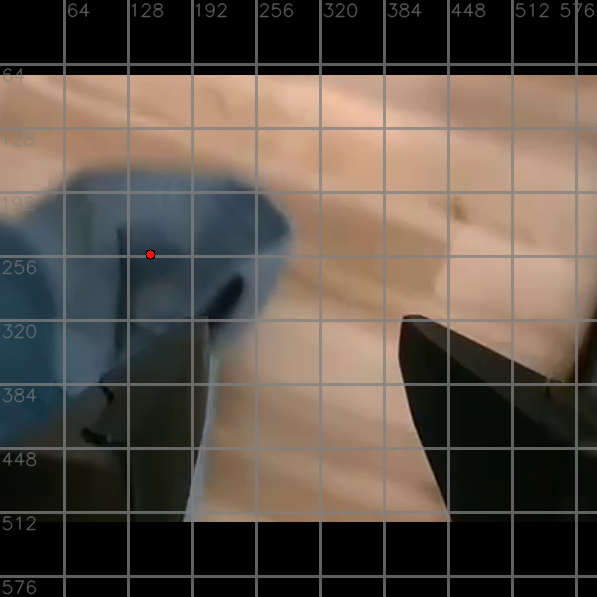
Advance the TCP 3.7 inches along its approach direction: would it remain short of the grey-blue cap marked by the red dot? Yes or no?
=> yes
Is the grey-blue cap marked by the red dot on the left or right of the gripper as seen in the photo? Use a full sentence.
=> To bring the tool in line with the grey-blue cap marked by the red dot, nudge it left.
